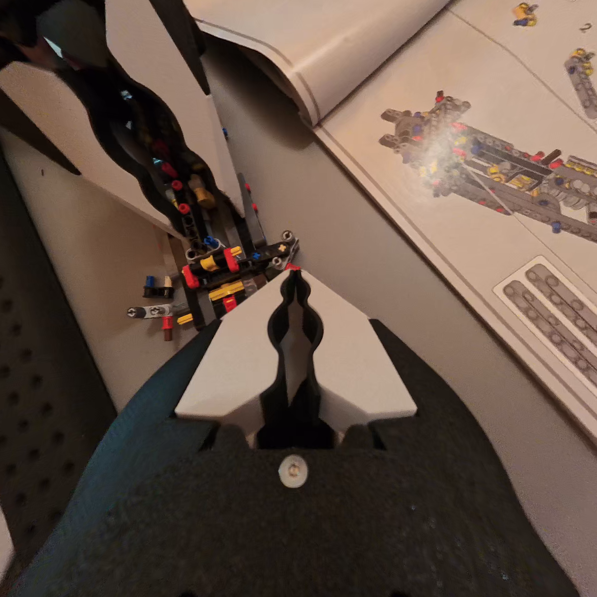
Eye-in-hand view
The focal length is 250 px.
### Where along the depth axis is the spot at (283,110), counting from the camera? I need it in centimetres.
That's 17.9cm.

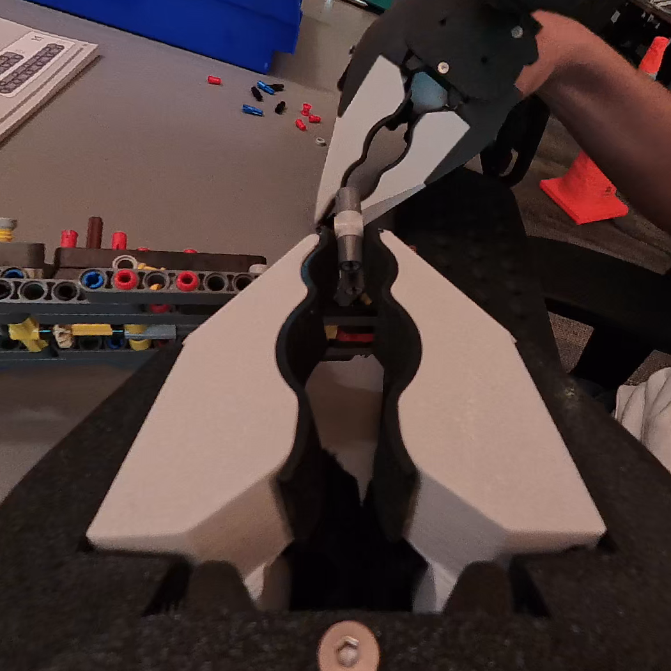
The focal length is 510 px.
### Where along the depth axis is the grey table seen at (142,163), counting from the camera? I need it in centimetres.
That's 31.5cm.

